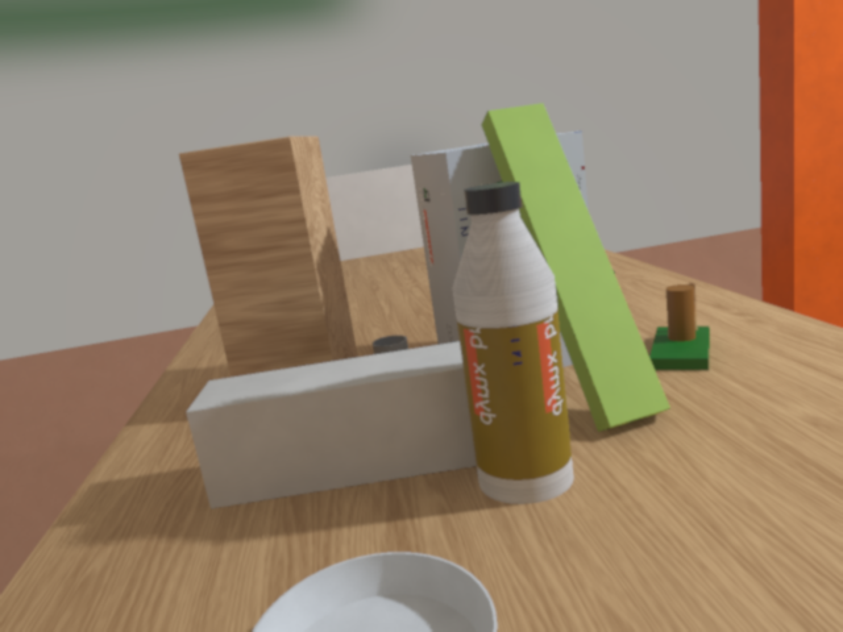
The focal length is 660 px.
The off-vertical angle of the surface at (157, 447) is 90°.
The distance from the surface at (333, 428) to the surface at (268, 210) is 199 millimetres.
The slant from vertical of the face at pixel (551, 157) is 32°.
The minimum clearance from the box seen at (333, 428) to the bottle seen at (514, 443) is 4 millimetres.
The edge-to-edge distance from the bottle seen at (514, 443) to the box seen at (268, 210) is 180 millimetres.
